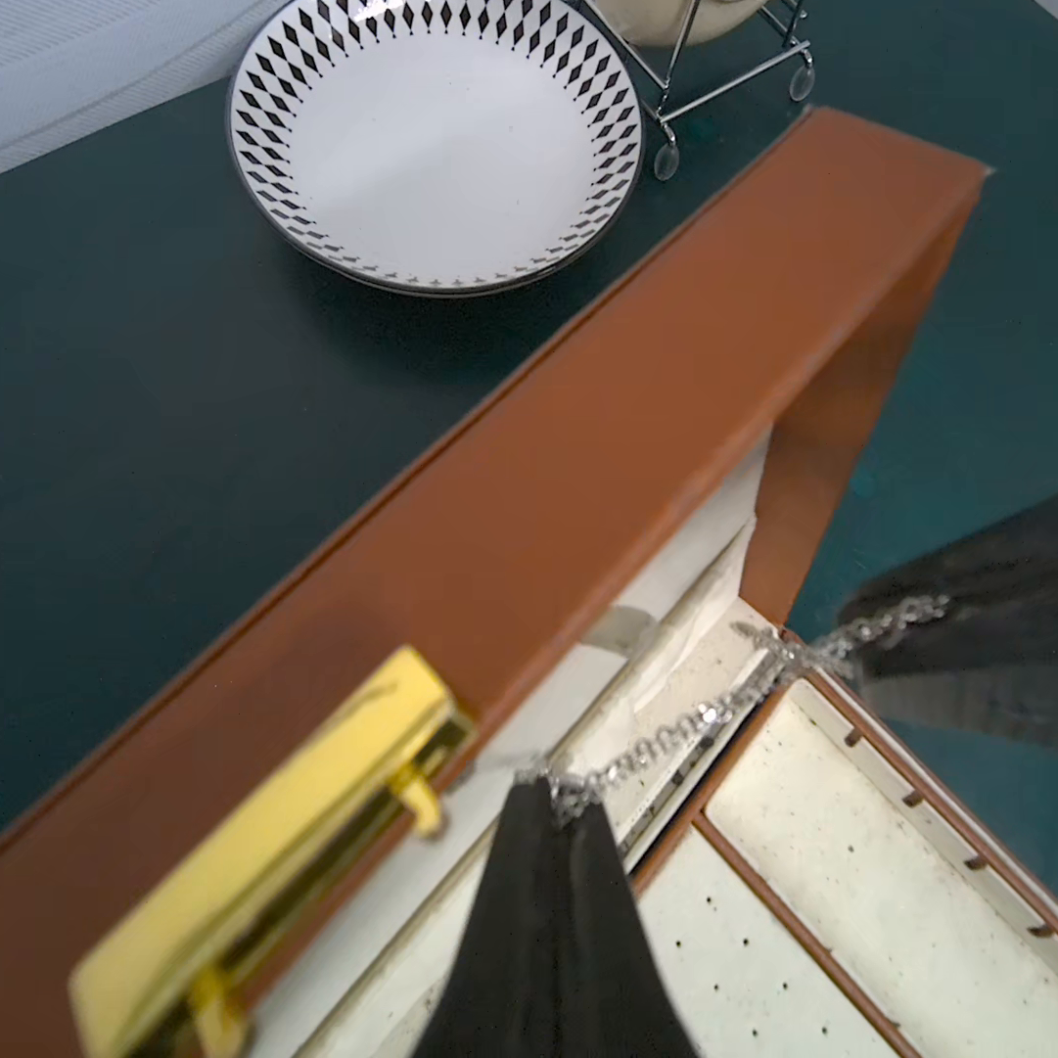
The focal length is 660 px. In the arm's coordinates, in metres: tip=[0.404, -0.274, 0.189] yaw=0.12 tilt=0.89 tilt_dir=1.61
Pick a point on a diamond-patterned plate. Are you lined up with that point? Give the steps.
Diamond-patterned plate: at (441, 136)
Spot straight below the gripper: (509, 784)
Error right in the picture ~ -0.047 m
Error up in the picture ~ 0.306 m
Picture right, in the arm's axes = (cos(yaw), sin(yaw)) = (cos(0.12), sin(0.12)) = (0.993, 0.120)
Picture up, in the arm's axes = (-sin(yaw), cos(yaw)) = (-0.120, 0.993)
Move = error right * picture right + error up * picture up = -0.047 * (0.993, 0.120) + 0.306 * (-0.120, 0.993) = (-0.083, 0.298) m
Goal = tip + move = (0.404, -0.274) + (-0.083, 0.298) = (0.321, 0.024) m
Length of the move = sqrt((-0.083)**2 + 0.298**2) = 0.309 m
Lined up (within 0.02 m)? 0.309 >= 0.02, so no
